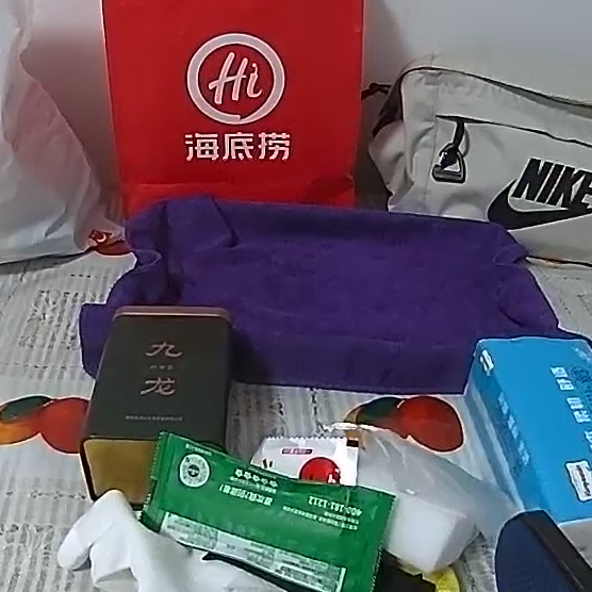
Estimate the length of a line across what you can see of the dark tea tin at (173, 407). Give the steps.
Real size ≈ 7.8 cm
Edges: (90, 401), (227, 412)
Size in the image = √((227 − 90)² + (412 − 401)²) = 137 px
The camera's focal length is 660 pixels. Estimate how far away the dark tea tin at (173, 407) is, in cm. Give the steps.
Distance from the camera = focal length × real size / size in the image = 660 × 7.8 / 137 = 37.6 cm
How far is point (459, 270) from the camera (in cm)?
57.3
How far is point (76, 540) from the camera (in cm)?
33.6
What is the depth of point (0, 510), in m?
0.374
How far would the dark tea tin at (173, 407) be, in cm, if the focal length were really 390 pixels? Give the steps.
Distance from the camera = focal length × real size / size in the image = 390 × 7.8 / 137 = 22.2 cm
